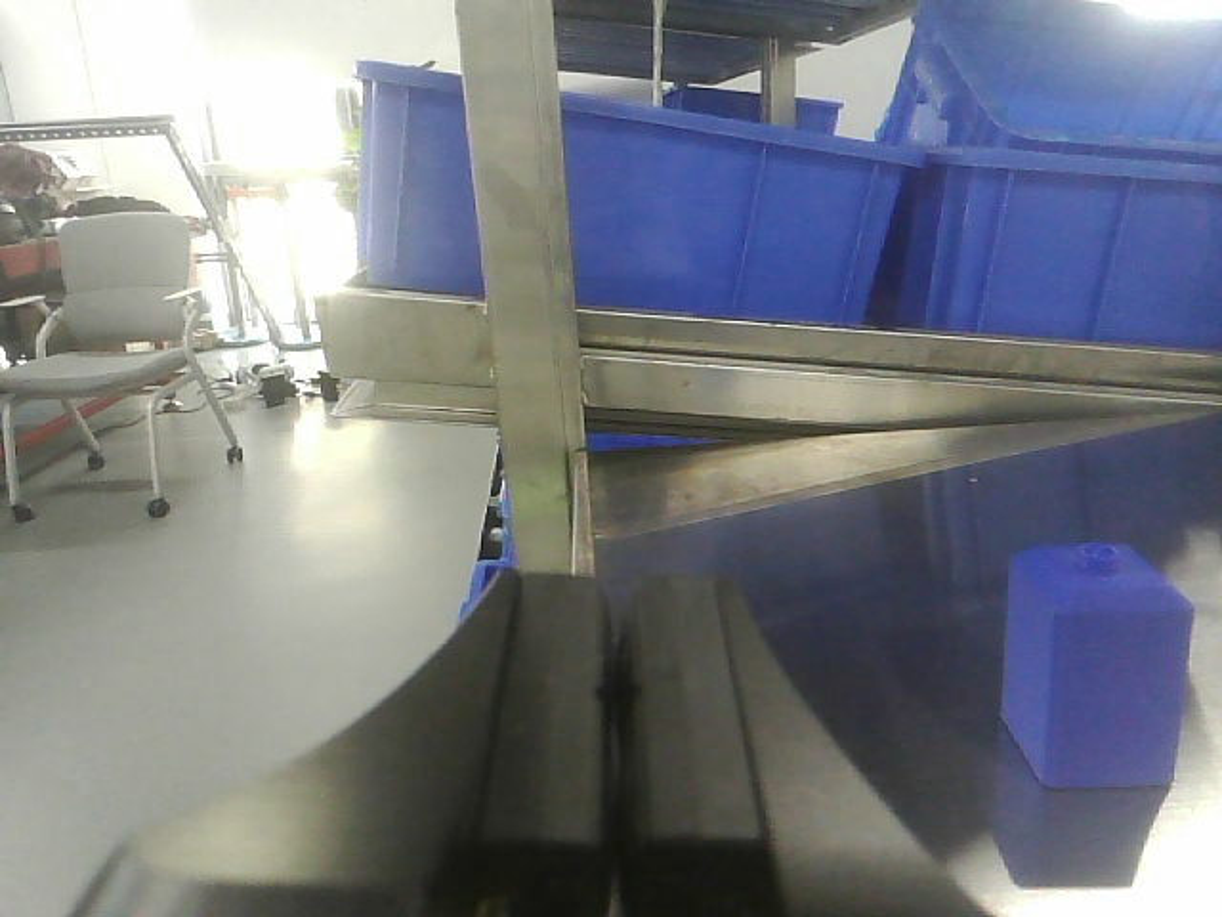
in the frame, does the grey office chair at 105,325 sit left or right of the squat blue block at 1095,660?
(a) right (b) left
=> b
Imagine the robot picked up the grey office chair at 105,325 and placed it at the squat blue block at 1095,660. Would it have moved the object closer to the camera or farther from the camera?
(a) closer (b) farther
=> a
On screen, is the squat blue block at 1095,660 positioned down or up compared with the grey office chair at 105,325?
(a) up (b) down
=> b
